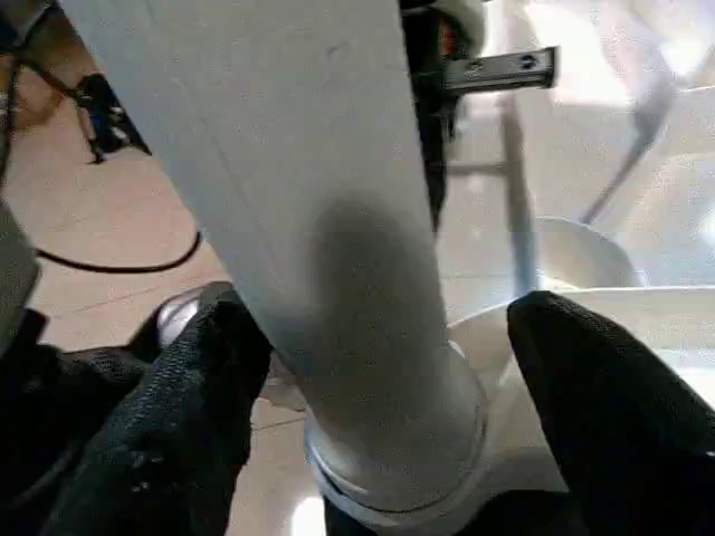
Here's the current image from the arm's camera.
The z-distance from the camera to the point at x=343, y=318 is 77 millimeters.
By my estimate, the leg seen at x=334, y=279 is 71 millimeters from the camera.
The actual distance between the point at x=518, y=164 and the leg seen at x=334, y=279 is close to 257 millimeters.
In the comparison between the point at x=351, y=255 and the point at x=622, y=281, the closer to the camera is the point at x=351, y=255.
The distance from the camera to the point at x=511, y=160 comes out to 296 millimeters.
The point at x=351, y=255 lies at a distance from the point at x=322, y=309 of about 12 millimeters.
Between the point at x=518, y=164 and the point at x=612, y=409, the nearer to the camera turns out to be the point at x=612, y=409.
